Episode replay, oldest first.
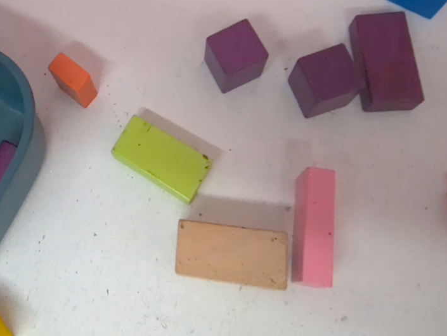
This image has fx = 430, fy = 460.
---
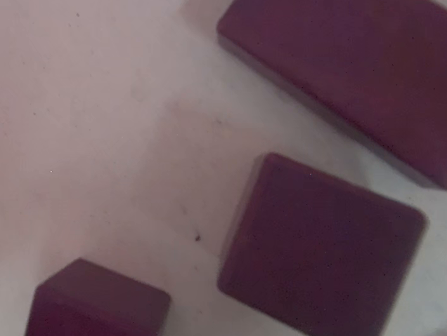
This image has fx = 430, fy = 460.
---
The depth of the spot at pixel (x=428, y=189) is 12 cm.
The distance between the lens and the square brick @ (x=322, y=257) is 10 cm.
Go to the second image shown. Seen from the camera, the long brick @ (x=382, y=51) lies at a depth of 11 cm.
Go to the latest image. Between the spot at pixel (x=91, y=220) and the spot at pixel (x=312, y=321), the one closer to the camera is the spot at pixel (x=312, y=321).
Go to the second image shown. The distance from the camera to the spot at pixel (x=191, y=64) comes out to 13 cm.
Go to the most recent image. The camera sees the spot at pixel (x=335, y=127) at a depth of 12 cm.
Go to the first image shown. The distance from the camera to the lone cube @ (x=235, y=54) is 29 cm.
